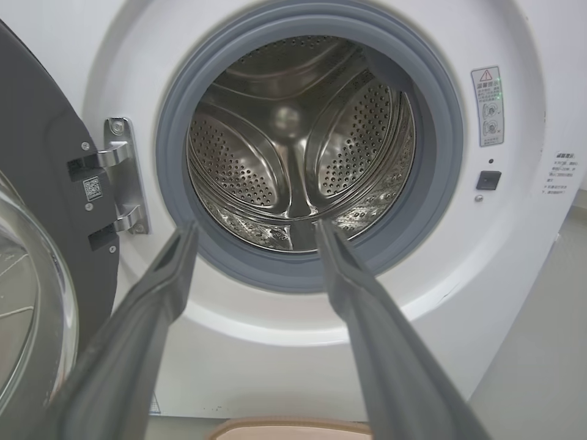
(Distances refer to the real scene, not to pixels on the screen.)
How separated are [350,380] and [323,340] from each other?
10.1 centimetres

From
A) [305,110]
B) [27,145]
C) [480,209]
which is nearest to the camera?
[27,145]

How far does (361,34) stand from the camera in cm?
28.2

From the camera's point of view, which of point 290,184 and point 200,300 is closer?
point 200,300

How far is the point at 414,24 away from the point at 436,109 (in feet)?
0.276

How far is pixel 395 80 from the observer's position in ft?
1.177

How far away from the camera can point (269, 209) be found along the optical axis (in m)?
0.798

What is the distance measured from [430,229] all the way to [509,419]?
1.608ft

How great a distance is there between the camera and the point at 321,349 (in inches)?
18.10

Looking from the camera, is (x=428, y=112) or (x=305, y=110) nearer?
(x=428, y=112)

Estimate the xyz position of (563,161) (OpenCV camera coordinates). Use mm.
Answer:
(286, -62, 339)

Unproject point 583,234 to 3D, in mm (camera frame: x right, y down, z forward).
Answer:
(1111, 55, 1238)

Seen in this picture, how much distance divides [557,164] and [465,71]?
146mm

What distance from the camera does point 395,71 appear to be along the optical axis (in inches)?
13.53

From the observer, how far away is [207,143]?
715mm

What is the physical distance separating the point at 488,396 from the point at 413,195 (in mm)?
523

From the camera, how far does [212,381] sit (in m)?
0.491

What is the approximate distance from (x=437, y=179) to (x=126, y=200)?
1.193 ft

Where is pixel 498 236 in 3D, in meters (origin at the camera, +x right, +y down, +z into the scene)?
(0.245, 0.020, 0.387)

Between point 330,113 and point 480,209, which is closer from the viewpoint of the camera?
point 480,209

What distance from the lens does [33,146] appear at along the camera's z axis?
0.702 ft

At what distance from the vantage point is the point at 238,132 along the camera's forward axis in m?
0.687

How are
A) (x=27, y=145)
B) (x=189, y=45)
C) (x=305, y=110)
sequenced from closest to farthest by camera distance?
(x=27, y=145) → (x=189, y=45) → (x=305, y=110)
